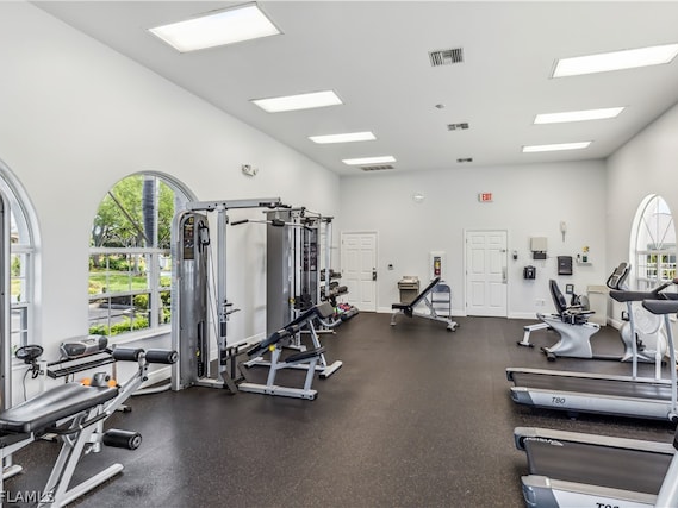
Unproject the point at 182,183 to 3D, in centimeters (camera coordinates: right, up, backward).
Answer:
(-182, 82, -472)

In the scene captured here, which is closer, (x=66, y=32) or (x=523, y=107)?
(x=66, y=32)

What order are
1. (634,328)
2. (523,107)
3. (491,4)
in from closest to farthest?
1. (491,4)
2. (634,328)
3. (523,107)

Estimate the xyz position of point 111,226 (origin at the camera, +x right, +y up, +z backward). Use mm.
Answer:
(-2299, 277, -4104)

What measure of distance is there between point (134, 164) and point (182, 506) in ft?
10.5

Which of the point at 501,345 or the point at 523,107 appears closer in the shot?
the point at 523,107

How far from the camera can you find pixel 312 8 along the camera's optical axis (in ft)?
10.2

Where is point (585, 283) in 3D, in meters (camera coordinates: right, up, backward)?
(5.02, -0.61, -7.93)

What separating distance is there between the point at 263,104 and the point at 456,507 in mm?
4769

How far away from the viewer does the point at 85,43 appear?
11.8 feet

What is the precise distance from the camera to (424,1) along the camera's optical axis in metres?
2.99

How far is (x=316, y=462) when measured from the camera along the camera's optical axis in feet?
8.80

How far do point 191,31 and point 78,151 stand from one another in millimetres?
1444

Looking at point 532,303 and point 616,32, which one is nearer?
point 616,32

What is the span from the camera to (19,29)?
308 centimetres

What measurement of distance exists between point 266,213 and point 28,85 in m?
3.40

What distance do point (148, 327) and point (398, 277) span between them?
5.91 metres

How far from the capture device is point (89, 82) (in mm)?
3649

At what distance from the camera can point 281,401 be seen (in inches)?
150

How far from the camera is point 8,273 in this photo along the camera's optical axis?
8.41ft

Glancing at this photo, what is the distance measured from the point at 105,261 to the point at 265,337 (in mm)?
2850

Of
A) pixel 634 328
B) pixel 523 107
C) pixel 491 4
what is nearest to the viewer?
pixel 491 4

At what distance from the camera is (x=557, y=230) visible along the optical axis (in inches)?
320
